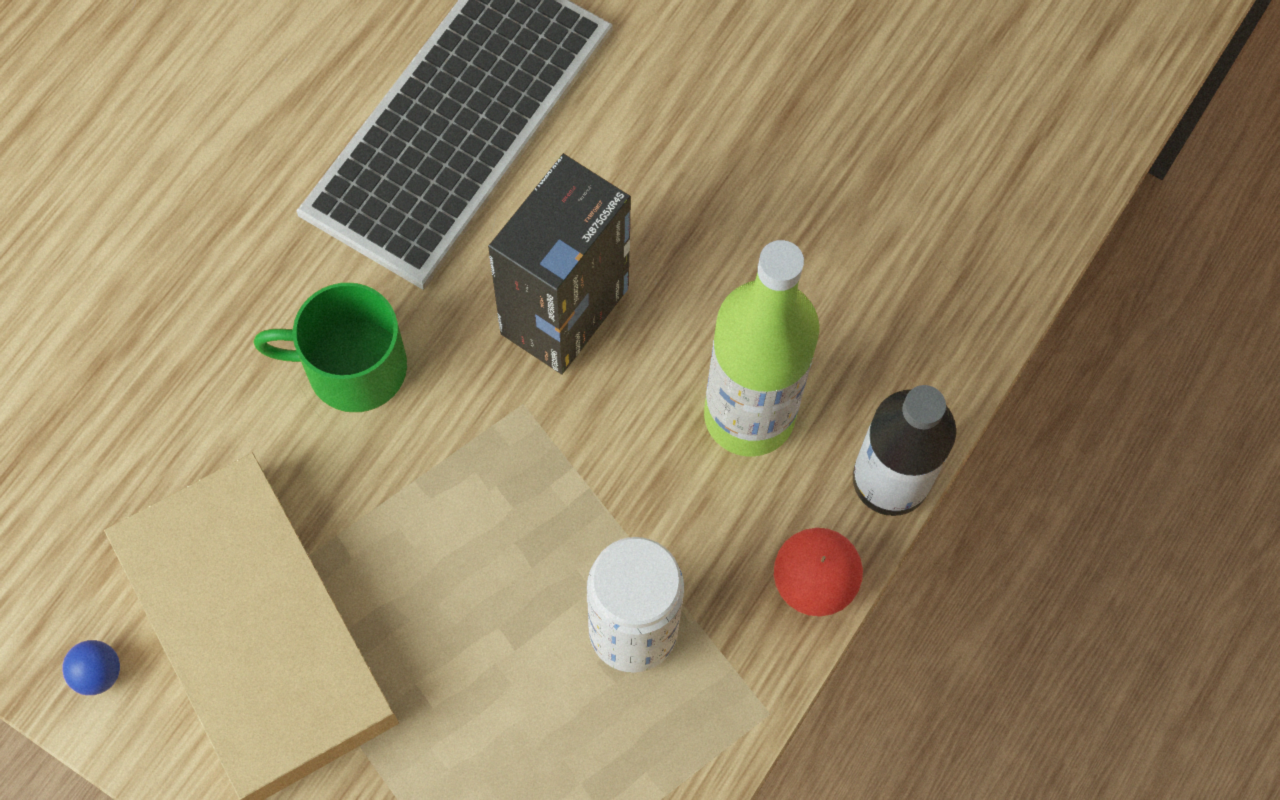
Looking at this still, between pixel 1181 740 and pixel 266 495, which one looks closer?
pixel 266 495

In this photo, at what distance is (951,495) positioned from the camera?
2.272 meters

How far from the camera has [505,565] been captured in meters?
1.493

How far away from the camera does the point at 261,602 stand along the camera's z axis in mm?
1436

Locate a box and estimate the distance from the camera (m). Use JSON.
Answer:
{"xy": [250, 629], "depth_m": 1.428}

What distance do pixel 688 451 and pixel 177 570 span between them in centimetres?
41.8

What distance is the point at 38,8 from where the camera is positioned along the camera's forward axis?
166.8 cm

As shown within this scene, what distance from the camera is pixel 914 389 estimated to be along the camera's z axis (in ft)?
4.479

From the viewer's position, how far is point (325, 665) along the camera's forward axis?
1419mm

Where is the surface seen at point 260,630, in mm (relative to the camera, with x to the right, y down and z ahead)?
(-292, 177, 1428)

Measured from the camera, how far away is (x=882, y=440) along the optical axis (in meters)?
1.400

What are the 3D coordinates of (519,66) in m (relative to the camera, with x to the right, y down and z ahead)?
(-0.106, -0.294, 1.639)

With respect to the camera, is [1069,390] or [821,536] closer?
[821,536]

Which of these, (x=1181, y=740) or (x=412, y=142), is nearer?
(x=412, y=142)

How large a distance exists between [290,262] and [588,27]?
1.106 feet

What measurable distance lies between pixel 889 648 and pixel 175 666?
1.025 m

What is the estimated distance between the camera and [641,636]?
1.346 m

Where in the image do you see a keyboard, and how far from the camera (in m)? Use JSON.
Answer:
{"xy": [452, 130], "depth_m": 1.612}

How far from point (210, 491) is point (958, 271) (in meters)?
0.650
